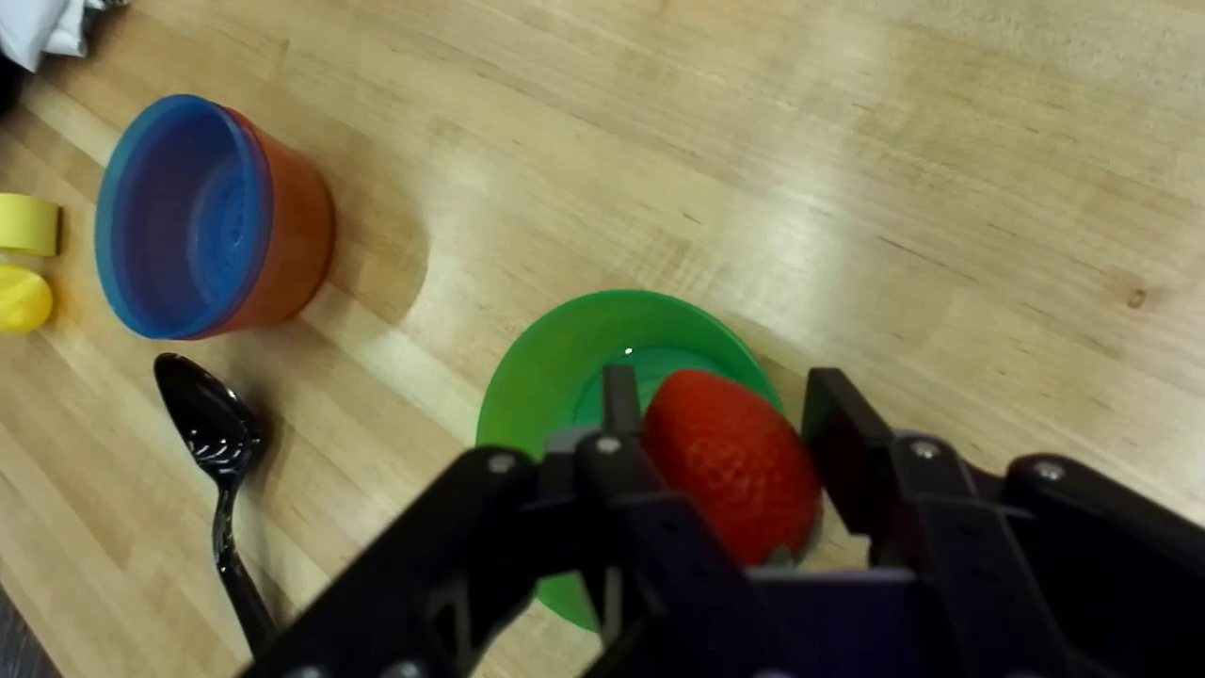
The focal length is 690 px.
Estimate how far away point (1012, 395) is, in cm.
23.3
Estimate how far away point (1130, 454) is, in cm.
21.8
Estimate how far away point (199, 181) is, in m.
0.381
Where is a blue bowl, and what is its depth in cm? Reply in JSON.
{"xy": [185, 186], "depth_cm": 37.8}
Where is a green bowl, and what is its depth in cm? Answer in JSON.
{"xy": [634, 328], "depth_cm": 26.6}
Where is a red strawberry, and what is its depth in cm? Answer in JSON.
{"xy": [726, 450], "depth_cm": 14.6}
